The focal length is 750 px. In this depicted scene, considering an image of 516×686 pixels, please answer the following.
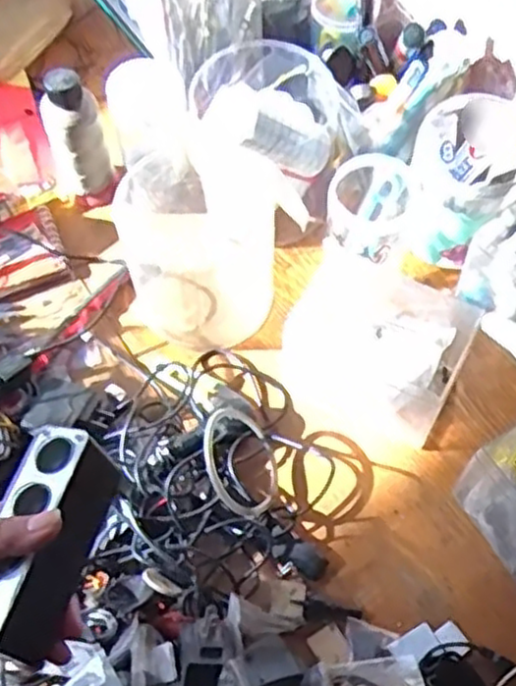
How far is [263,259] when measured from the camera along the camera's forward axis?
0.702m

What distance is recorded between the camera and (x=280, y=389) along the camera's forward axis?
0.658 metres

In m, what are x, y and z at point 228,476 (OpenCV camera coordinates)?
(-0.024, 0.109, 0.596)

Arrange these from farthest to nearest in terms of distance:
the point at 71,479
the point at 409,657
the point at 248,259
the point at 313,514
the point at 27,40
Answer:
the point at 27,40
the point at 248,259
the point at 313,514
the point at 409,657
the point at 71,479

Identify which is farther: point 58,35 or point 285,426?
point 58,35

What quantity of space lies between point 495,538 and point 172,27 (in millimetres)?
516

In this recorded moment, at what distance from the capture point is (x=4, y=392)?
0.606 m

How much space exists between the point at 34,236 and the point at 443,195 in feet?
1.229

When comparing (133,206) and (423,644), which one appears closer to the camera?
(423,644)

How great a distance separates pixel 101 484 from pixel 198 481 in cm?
20.7

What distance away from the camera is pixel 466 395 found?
0.652m

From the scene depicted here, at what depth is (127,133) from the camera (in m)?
0.715

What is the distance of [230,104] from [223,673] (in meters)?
0.442

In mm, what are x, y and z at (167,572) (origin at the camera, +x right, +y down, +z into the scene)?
(-67, 170, 537)

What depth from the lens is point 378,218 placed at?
2.117ft

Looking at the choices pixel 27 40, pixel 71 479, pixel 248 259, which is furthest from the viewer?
pixel 27 40

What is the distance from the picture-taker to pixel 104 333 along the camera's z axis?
67.5 cm

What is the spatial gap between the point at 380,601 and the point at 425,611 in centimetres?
3.5

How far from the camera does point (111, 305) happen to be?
68.1 cm

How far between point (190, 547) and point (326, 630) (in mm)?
123

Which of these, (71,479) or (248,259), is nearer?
(71,479)

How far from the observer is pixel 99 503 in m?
0.392

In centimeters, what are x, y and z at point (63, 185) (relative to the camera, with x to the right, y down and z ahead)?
(-18.5, -14.6, 74.6)
